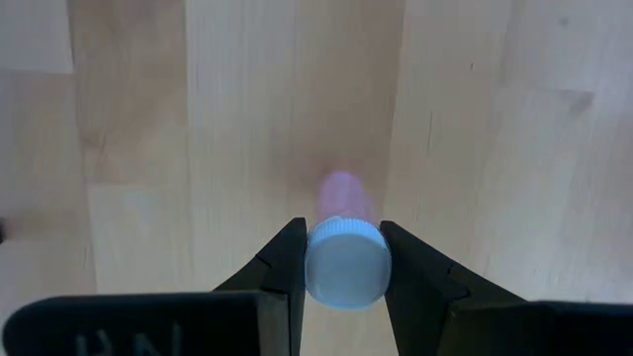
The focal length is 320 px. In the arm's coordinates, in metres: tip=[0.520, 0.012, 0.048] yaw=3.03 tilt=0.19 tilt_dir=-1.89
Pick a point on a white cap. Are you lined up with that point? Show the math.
White cap: pixel (348, 256)
Going straight down, the gripper lands at: (348, 236)
Gap right in the image ~ -0.003 m
Gap up in the image ~ 0.002 m
Image right, in the arm's axes = (cos(yaw), sin(yaw)) = (cos(3.03), sin(3.03)) = (-0.994, 0.111)
Image up, in the arm's axes = (-sin(yaw), cos(yaw)) = (-0.111, -0.994)
Move = gap right * image right + gap up * image up = -0.003 * (-0.994, 0.111) + 0.002 * (-0.111, -0.994) = (0.003, -0.002) m
Goal = tip + move = (0.520, 0.012) + (0.003, -0.002) = (0.523, 0.010) m
Length of the move = sqrt(0.003**2 + (-0.002)**2) = 0.004 m
Lined up (within 0.02 m)? 0.004 < 0.02, so yes
